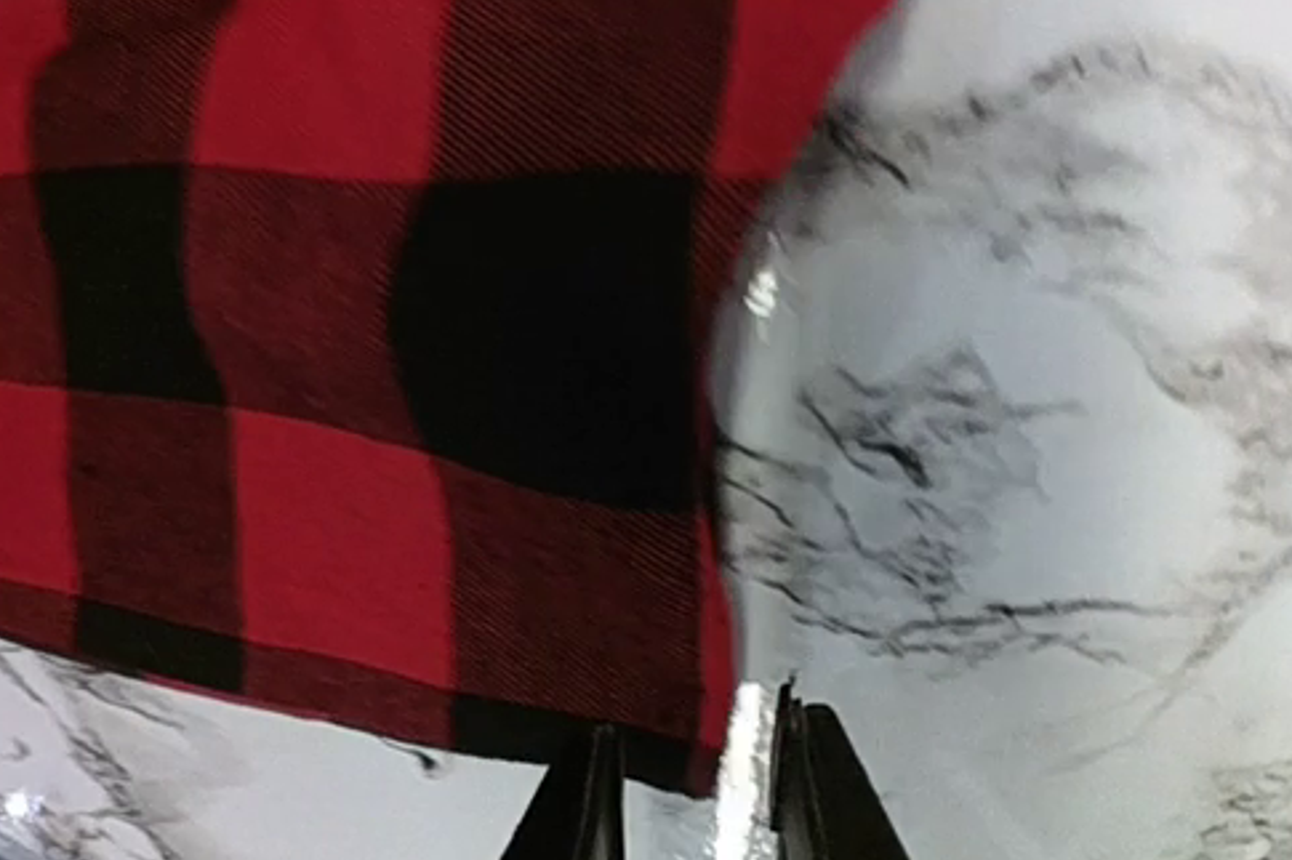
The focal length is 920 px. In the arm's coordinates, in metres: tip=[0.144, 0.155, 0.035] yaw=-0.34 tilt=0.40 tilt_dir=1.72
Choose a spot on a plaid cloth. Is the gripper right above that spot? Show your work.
Plaid cloth: at (339, 46)
Going straight down, the gripper lands at: (706, 664)
Offset right in the image ≈ -0.048 m
Offset up in the image ≈ 0.083 m
Image right, in the arm's axes = (cos(yaw), sin(yaw)) = (cos(-0.34), sin(-0.34)) = (0.943, -0.333)
Image up, in the arm's axes = (-sin(yaw), cos(yaw)) = (0.333, 0.943)
Move = offset right · image right + offset up · image up = -0.048 · (0.943, -0.333) + 0.083 · (0.333, 0.943) = (-0.018, 0.094) m
Target = tip + move = (0.144, 0.155) + (-0.018, 0.094) = (0.126, 0.249) m
Distance to move = √((-0.018)² + 0.094²) = 0.096 m
Lined up (within 0.02 m)? 0.096 ≥ 0.02, so no
